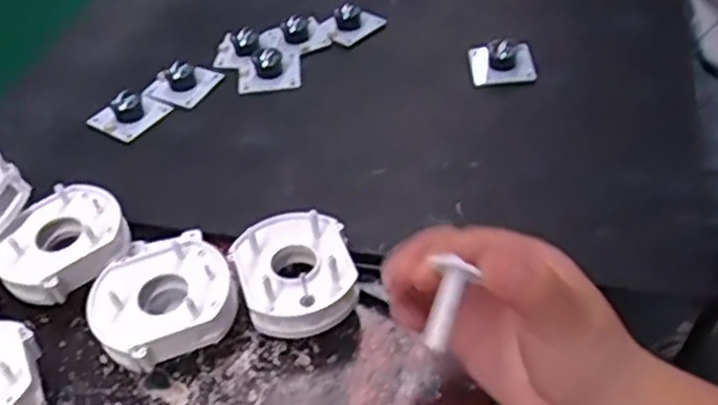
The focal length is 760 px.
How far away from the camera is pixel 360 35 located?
589mm

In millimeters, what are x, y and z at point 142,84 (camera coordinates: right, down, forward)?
(-160, -87, 558)

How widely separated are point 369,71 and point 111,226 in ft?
0.753

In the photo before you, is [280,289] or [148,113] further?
[148,113]

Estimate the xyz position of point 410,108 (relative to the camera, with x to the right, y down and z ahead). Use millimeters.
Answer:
(35, -65, 525)

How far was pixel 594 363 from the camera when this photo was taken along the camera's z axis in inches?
11.72

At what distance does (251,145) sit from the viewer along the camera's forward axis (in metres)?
0.502

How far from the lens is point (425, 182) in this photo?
46.9cm

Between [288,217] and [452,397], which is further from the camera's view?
[288,217]

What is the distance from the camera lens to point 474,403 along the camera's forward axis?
36.4 centimetres

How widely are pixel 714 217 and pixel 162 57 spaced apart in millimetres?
562

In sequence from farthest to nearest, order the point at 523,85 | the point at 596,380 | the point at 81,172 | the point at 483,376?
1. the point at 523,85
2. the point at 81,172
3. the point at 483,376
4. the point at 596,380

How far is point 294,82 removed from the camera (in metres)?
0.551

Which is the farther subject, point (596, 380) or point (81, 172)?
point (81, 172)

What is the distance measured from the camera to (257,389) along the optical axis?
1.231ft

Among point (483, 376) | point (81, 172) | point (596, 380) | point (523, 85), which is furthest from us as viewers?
point (523, 85)

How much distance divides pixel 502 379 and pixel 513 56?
0.945 ft

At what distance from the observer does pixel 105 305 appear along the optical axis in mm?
378

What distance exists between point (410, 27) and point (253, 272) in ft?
0.970

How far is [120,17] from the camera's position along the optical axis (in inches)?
24.30

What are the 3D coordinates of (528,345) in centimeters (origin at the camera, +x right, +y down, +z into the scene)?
(6.8, 5.7, 30.2)

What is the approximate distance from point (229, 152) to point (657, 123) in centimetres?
33.6

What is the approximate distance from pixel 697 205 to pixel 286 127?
44.9 centimetres
